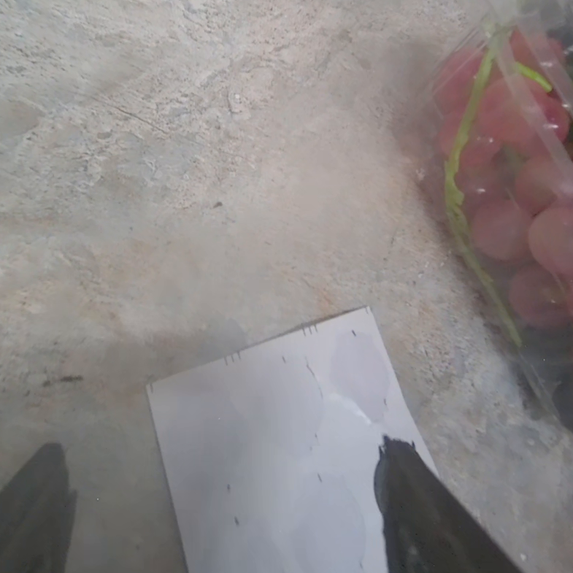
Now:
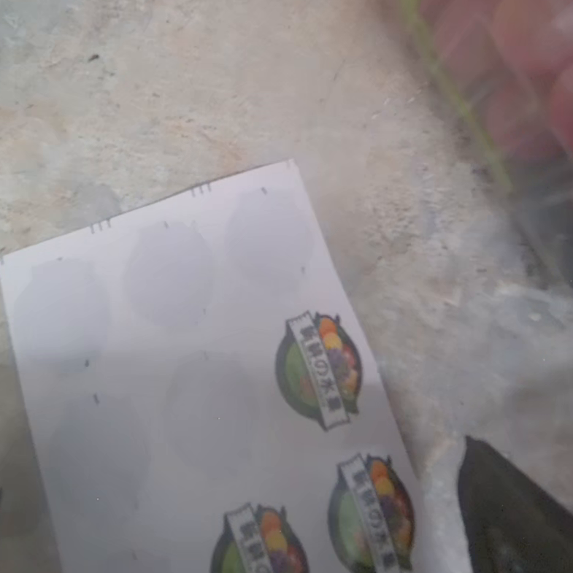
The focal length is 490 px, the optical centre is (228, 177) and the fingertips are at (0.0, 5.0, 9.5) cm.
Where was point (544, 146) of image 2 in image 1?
[563, 323]
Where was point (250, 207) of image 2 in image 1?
[345, 347]
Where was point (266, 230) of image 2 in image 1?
[357, 366]
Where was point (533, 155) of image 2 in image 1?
[550, 327]
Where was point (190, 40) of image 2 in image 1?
[290, 198]
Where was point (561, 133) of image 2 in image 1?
out of view
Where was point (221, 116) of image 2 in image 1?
[316, 265]
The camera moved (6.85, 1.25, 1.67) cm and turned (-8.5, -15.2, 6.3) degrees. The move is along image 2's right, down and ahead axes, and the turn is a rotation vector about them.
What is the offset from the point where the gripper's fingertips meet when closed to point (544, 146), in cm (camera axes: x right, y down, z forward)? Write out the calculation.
In image 1: (563, 323)
Lens distortion: small
Without the rotation = (563, 323) rotated by (8.5, 15.2, -6.3) degrees = (801, 221)
Parallax in x = 801 - 544 = 257 px
Pixels from centre = 801 - 228 = 573 px
Depth = (focal length * move right - pixels from centre * move ahead) / parallax = (490 * 6.85 - 573 * 1.67) / 257 = (3356.5 - 956.91) / 257 = 2399.59 / 257 = 9.3 cm
Right of the camera = (x - centre x) * depth / focal length = (544 - 228) * 9.3 / 490 = 6.0 cm
Down from the camera = (y - centre y) * depth / focal length = (146 - 177) * 9.3 / 490 = -0.6 cm
From the fingertips = (right, down, depth) - fingertips = (6.0, -0.6, 9.3) - (0.0, 5.0, 9.5) = (6.0, -5.6, -0.2) cm
If I closed now, would that point be between the fingertips? no
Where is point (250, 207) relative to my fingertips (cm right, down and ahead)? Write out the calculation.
In image 1: (345, 347)
Lens distortion: small
Without the rotation = (345, 347) rotated by (8.5, 15.2, -6.3) degrees = (503, 261)
Parallax in x = 503 - 250 = 253 px
Pixels from centre = 503 - 228 = 275 px
Depth = (focal length * move right - pixels from centre * move ahead) / parallax = (490 * 6.85 - 275 * 1.67) / 253 = (3356.5 - 459.25) / 253 = 2897.25 / 253 = 11.5 cm
Right of the camera = (x - centre x) * depth / focal length = (250 - 228) * 11.5 / 490 = 0.5 cm
Down from the camera = (y - centre y) * depth / focal length = (207 - 177) * 11.5 / 490 = 0.7 cm
From the fingertips = (right, down, depth) - fingertips = (0.5, 0.7, 11.5) - (0.0, 5.0, 9.5) = (0.5, -4.3, 2.0) cm
If I closed now, would that point be between the fingertips? no
